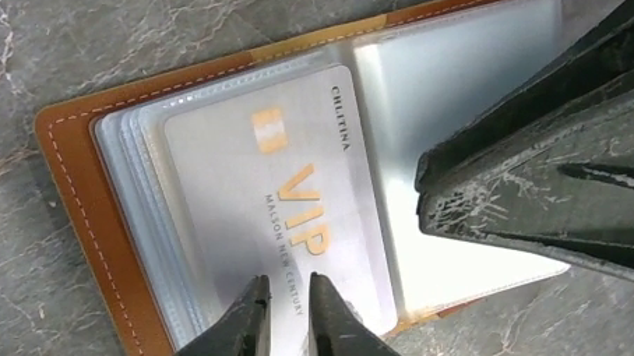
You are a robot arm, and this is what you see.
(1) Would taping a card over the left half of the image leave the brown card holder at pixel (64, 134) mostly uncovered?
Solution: no
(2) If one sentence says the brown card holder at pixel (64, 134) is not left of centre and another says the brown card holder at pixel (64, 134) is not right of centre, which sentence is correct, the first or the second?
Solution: the second
